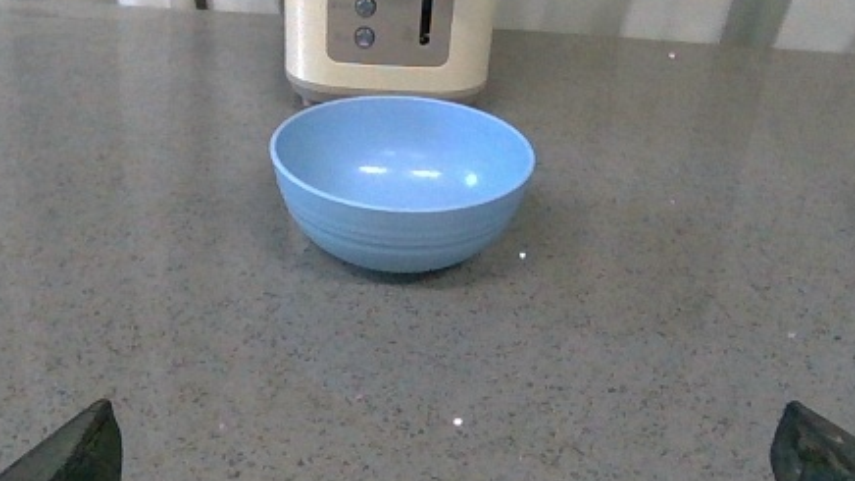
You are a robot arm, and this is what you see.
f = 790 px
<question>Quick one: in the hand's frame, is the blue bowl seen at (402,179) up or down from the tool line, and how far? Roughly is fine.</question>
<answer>In gripper coordinates, the vertical correction needed to align with the blue bowl seen at (402,179) is 12 cm down.</answer>
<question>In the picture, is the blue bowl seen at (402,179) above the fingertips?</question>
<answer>Yes.</answer>
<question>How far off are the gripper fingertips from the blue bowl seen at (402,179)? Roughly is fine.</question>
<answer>About 37 cm from the blue bowl seen at (402,179).</answer>
